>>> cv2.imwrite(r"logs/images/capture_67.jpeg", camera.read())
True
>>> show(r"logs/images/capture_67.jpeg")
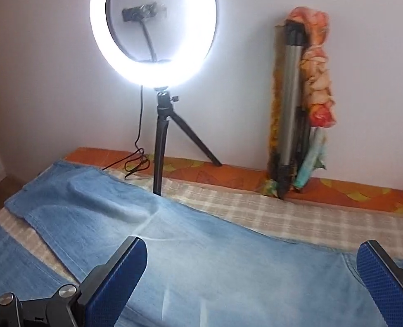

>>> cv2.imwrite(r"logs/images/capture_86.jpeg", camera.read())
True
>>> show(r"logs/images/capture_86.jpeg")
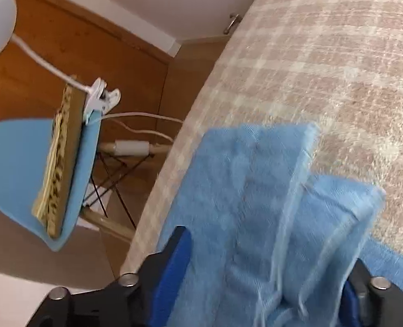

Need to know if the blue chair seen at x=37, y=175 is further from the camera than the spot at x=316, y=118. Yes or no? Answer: Yes.
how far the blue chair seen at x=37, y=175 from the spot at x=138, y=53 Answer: About 37.1 in.
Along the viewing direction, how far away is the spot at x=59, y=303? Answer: About 2.5 in.
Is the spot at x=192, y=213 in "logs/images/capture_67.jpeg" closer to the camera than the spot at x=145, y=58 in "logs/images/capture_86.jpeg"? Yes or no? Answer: Yes.
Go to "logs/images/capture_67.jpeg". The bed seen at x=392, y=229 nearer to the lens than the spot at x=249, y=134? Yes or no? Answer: Yes.
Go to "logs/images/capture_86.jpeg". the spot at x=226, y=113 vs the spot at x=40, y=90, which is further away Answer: The spot at x=40, y=90.
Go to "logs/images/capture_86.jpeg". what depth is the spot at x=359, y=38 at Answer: About 5.3 in.
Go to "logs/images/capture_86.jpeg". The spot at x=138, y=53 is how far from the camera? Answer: About 53.7 in.
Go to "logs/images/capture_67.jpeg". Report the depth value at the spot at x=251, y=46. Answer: About 15.4 in.
